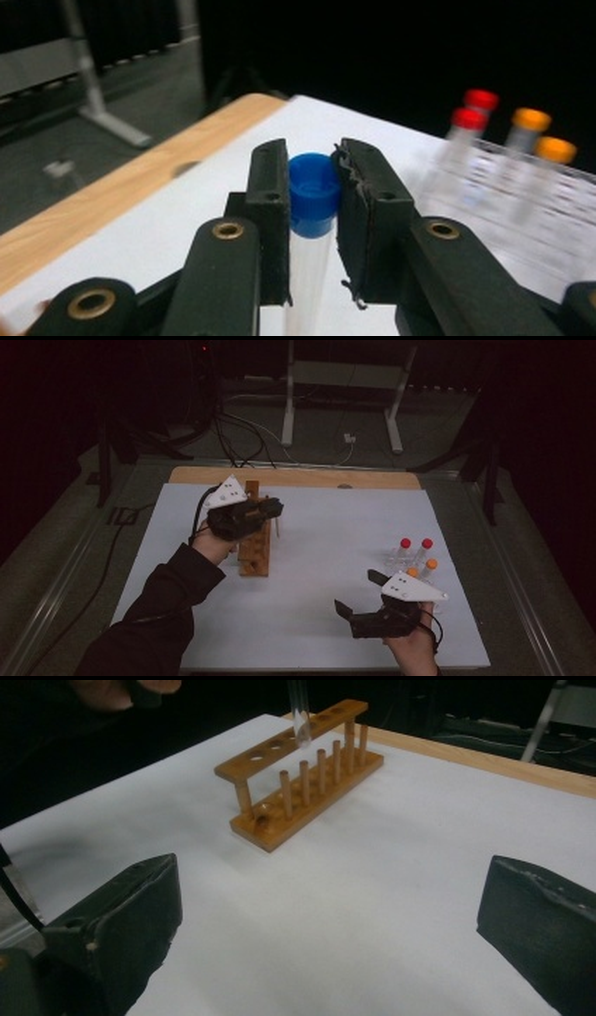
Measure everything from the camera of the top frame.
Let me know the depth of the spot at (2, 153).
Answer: 147.5 centimetres.
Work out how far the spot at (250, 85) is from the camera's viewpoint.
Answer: 156.4 centimetres.
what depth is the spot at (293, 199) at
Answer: 9.3 centimetres.
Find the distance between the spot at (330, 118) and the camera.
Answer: 58.6 centimetres.
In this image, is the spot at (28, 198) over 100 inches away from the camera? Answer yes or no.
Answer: No.
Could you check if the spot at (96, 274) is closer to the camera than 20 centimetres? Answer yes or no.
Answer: No.
